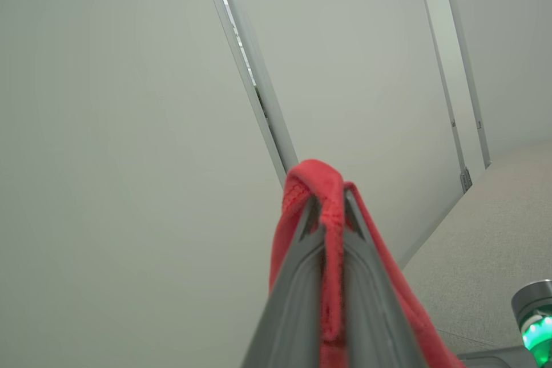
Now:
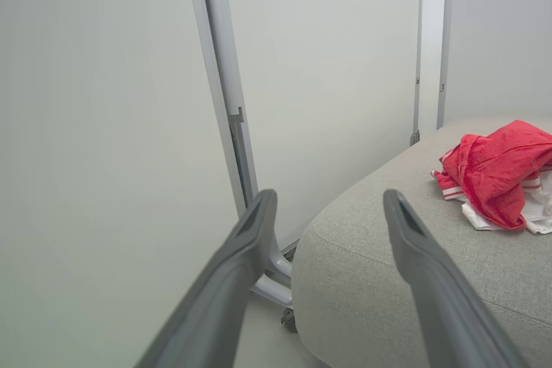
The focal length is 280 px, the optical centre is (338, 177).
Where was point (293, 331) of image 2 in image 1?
out of view
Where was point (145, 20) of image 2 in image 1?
[240, 167]
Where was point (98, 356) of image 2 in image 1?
out of view
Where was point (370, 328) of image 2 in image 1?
out of view
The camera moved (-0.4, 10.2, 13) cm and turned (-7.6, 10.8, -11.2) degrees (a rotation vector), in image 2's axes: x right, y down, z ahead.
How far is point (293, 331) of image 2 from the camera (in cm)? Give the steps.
In image 1: out of view, so can't triangulate
Depth by eye: about 65.6 cm
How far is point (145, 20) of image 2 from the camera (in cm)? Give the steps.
In image 1: (240, 167)
Lens distortion: too large to triangulate
Depth by eye: about 44.5 cm
